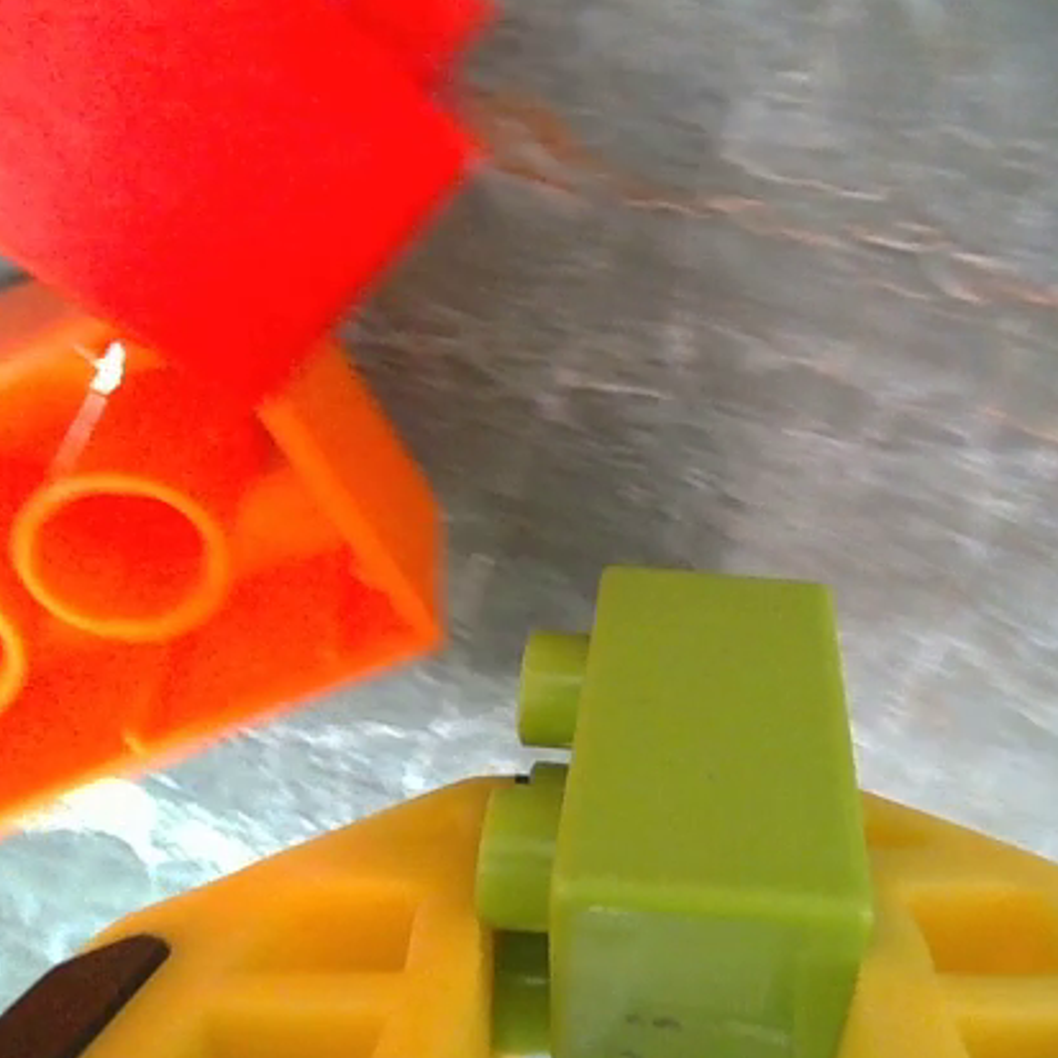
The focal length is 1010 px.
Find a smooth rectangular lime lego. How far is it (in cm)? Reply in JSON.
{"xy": [713, 915], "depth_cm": 5.9}
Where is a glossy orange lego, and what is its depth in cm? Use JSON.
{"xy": [103, 564], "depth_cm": 6.9}
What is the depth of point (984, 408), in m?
0.10
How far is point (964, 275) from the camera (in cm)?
9.3
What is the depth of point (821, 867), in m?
0.06
